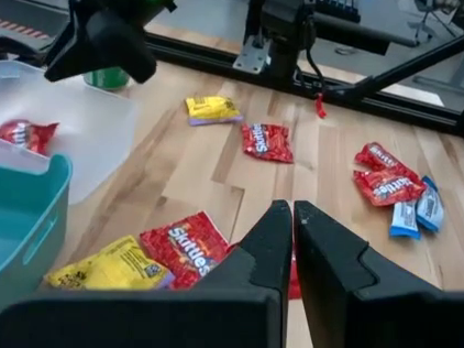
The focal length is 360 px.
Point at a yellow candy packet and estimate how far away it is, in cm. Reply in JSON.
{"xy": [211, 109], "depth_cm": 52.4}
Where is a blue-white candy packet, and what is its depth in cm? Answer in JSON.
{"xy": [429, 206], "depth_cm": 44.4}
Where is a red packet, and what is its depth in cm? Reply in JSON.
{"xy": [187, 245], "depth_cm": 33.6}
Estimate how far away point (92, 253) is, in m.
0.316
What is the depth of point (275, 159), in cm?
47.8
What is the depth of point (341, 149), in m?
0.540
